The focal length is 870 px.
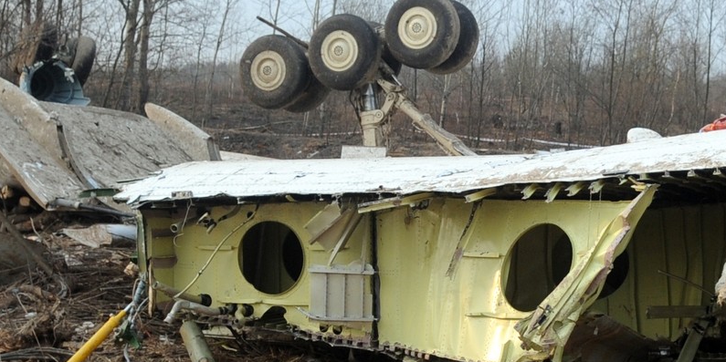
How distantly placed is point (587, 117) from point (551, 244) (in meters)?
21.7

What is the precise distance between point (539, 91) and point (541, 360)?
21051 mm

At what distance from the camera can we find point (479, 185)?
6.49m

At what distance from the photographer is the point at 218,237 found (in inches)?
356

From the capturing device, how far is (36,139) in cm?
1275

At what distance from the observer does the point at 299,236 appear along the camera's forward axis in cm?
842

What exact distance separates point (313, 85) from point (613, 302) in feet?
19.7

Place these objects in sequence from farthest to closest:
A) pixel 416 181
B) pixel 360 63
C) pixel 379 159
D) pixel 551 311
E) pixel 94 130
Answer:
pixel 94 130
pixel 360 63
pixel 379 159
pixel 416 181
pixel 551 311

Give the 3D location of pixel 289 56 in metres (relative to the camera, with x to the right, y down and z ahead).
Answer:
(-0.98, -1.68, 11.85)

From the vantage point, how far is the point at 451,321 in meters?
6.92

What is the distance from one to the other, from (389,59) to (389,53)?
0.43ft

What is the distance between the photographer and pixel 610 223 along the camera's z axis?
18.8 feet

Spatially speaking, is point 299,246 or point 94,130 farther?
point 94,130

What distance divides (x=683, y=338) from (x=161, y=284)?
5.10 m

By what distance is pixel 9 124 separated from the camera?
12.7m

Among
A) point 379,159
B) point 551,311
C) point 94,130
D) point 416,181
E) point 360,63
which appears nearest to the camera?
point 551,311

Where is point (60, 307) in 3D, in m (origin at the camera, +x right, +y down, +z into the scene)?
(-3.55, 1.50, 10.44)

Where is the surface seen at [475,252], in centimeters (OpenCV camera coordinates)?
(89, 57, 686)

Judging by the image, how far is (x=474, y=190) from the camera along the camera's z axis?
6510 millimetres

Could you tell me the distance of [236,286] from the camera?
8.92 metres

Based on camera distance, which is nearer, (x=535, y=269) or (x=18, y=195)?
(x=535, y=269)

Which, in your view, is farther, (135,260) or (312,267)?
(135,260)

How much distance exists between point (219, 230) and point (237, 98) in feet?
84.5
